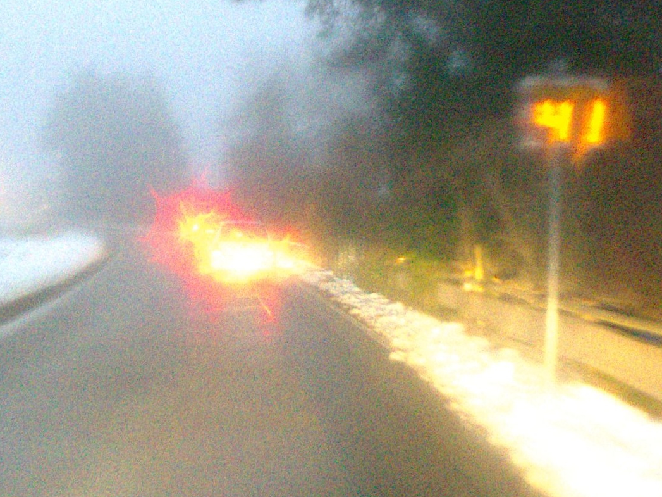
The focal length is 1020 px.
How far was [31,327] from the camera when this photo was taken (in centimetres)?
1384

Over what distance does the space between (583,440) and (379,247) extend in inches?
568

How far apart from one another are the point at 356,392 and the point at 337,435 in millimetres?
1922

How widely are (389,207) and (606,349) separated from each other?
1123 centimetres

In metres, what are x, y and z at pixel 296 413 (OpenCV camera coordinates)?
(-0.28, 1.26, 8.25)

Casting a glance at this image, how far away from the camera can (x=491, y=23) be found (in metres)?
10.9

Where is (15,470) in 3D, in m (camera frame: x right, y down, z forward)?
(-1.93, 1.30, 6.27)

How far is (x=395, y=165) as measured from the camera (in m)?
16.7

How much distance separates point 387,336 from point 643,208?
652 cm

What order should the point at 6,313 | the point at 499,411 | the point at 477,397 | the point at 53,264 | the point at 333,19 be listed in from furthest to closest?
the point at 53,264 → the point at 333,19 → the point at 6,313 → the point at 477,397 → the point at 499,411

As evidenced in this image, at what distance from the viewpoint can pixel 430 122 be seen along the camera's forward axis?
1267 cm

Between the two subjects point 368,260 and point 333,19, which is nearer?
point 333,19

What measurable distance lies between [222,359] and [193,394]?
2.18 m

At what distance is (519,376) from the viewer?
9701 mm

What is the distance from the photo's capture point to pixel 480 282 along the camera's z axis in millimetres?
13257

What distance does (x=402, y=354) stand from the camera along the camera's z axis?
12.0 m

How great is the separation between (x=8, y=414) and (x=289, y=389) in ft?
8.46

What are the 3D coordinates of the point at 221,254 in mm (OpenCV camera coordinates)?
(-2513, 130, 23492)

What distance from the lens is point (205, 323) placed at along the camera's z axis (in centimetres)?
1486

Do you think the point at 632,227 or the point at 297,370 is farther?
the point at 297,370

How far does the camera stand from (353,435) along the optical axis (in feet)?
24.3

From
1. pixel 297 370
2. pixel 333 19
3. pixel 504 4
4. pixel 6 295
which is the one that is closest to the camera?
pixel 297 370
